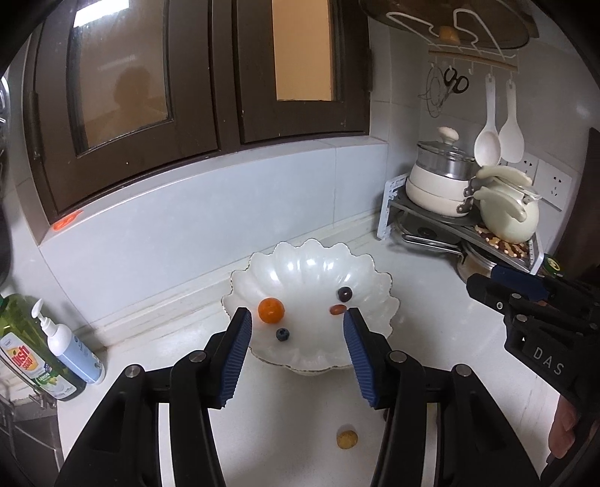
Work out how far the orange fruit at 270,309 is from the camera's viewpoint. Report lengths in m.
approx. 0.375 meters

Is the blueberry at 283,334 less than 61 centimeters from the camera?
yes

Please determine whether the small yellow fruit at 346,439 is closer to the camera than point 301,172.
yes

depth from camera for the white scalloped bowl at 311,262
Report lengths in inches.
approx. 18.6 inches

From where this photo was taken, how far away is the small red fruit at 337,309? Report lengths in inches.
approx. 15.5 inches

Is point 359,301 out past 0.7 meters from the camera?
no

